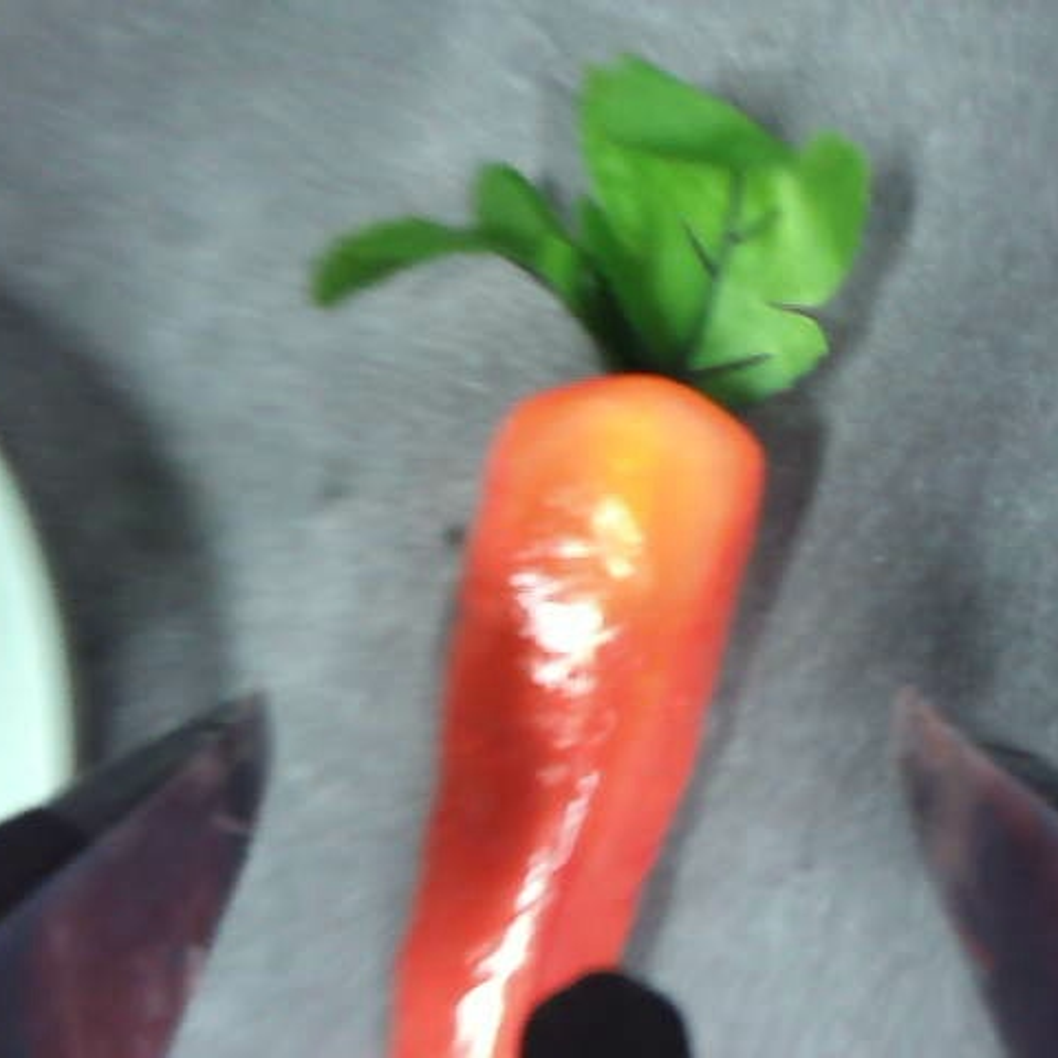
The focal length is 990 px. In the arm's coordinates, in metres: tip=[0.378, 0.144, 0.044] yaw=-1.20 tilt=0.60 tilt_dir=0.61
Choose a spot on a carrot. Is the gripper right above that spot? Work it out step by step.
Carrot: pixel (583, 664)
Where the gripper would land: (587, 718)
Error right in the image ~ 0.000 m
Error up in the image ~ 0.006 m
Image right, in the arm's axes = (cos(yaw), sin(yaw)) = (cos(-1.20), sin(-1.20)) = (0.362, -0.932)
Image up, in the arm's axes = (-sin(yaw), cos(yaw)) = (0.932, 0.362)
Move = error right * image right + error up * image up = 0.000 * (0.362, -0.932) + 0.006 * (0.932, 0.362) = (0.006, 0.002) m
Target = tip + move = (0.378, 0.144) + (0.006, 0.002) = (0.384, 0.146) m
Length of the move = sqrt(0.006**2 + 0.002**2) = 0.006 m
Lined up (within 0.02 m)? 0.006 < 0.02, so yes
